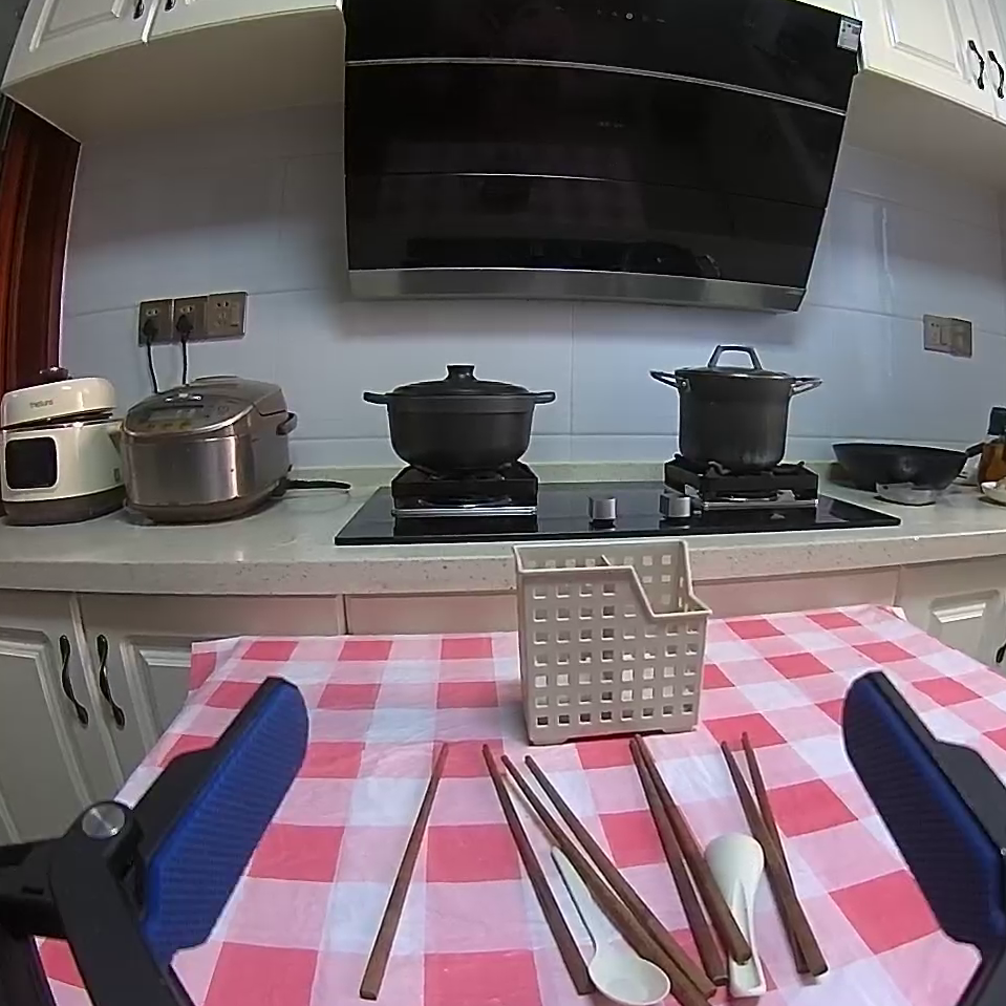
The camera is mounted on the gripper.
Which side of the image, left or right, is nearer to the rice cooker?
=> left
Which way should the rice cooker be pushed to move it toward the nearest side edge of the photo, left or right?
=> left
